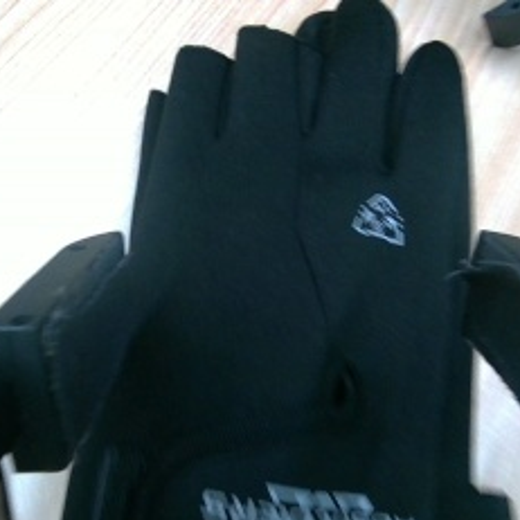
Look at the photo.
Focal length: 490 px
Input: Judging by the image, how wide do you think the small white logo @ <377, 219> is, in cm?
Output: 1.5 centimeters
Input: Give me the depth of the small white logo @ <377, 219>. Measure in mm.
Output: 159 millimeters
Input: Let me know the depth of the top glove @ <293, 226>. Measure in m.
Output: 0.154 meters
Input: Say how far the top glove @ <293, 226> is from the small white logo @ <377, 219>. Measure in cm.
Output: 2.8 centimeters
